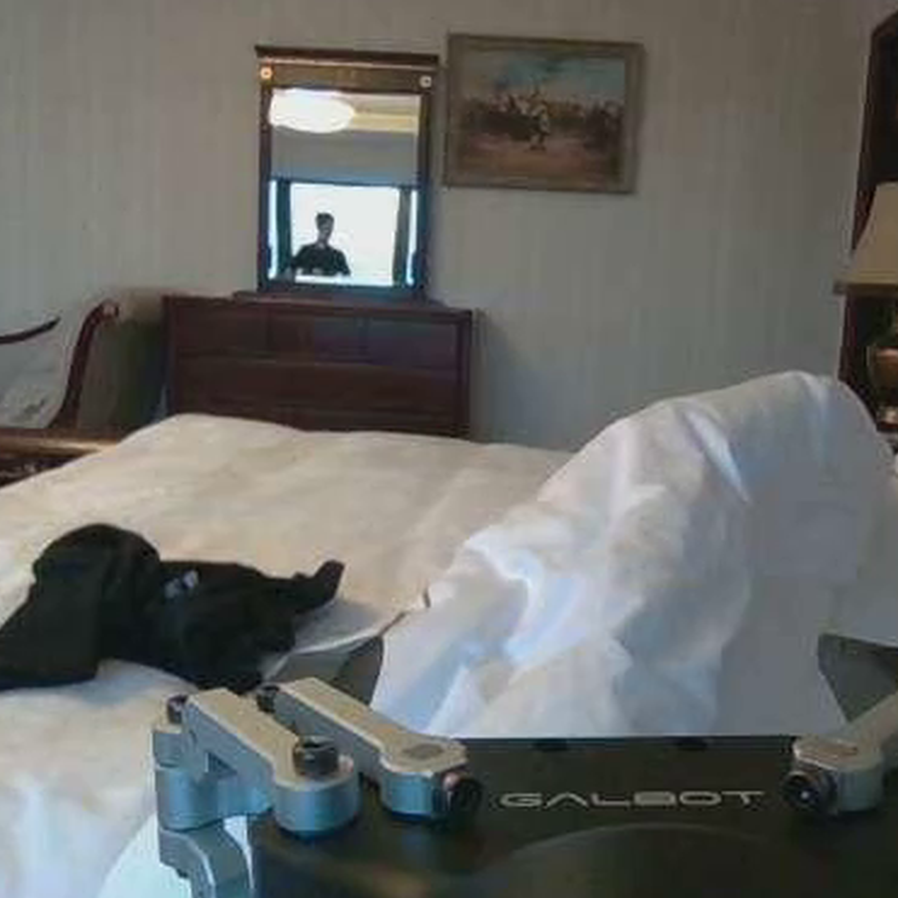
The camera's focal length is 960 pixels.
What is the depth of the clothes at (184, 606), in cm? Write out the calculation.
Physical size ≈ 26.7 cm
Edges: (15, 609), (322, 605)
Apparent size = √((322 - 15)² + (609 - 605)²) = 307 px
Depth = focal length · physical size / apparent size = 960 · 26.7 / 307 = 83.5 cm
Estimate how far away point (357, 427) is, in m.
3.643
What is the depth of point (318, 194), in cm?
396.6
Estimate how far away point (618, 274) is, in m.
4.059
